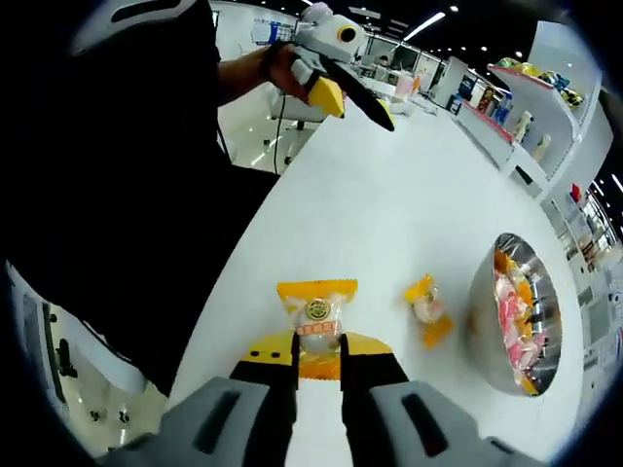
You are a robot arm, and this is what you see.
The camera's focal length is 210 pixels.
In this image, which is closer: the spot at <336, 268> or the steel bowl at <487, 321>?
the steel bowl at <487, 321>
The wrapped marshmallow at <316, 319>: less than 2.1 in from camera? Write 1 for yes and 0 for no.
0
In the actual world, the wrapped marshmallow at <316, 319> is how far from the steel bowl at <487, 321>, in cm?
around 14.1 cm
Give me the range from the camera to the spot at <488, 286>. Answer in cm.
around 12.8 cm
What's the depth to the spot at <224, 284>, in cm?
around 17.6 cm
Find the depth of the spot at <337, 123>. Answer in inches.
around 17.5 in
